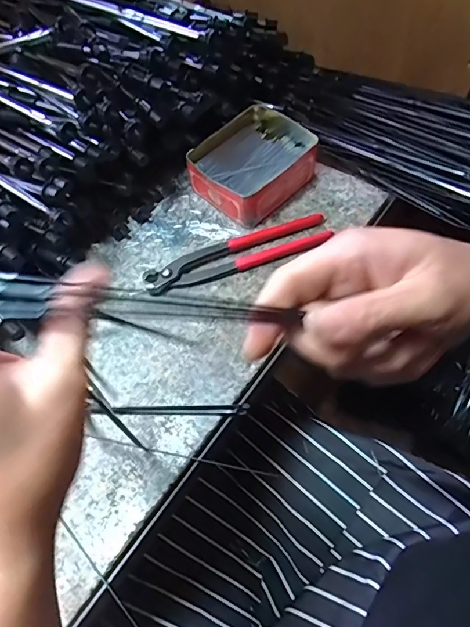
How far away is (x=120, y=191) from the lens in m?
0.464

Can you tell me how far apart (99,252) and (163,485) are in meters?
0.256

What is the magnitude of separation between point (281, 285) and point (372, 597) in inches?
12.85

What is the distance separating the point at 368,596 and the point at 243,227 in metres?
0.365

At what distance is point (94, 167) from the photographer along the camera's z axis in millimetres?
432

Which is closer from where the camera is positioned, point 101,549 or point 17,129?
point 101,549

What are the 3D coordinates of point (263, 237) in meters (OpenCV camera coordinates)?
(0.030, -0.080, 0.478)

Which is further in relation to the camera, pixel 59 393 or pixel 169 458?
pixel 169 458

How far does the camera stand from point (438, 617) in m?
0.299

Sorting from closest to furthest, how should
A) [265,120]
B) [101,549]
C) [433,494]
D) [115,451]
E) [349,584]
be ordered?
[101,549] < [115,451] < [349,584] < [433,494] < [265,120]

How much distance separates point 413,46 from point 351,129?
125 mm

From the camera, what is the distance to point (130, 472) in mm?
371

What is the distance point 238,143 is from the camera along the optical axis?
1.709ft

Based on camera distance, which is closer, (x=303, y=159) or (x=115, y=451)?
(x=115, y=451)

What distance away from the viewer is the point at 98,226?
48.5 centimetres

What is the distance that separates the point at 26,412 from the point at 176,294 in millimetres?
294

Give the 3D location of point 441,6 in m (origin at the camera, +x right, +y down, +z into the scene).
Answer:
(0.225, -0.334, 0.489)

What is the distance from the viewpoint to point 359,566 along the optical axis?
0.424 meters

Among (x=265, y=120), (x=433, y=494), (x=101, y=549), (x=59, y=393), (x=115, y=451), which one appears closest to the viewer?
(x=59, y=393)

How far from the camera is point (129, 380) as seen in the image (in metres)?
0.411

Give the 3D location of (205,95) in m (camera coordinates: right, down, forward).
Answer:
(-0.029, -0.214, 0.442)

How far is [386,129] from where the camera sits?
0.529 metres

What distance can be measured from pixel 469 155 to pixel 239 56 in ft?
0.922
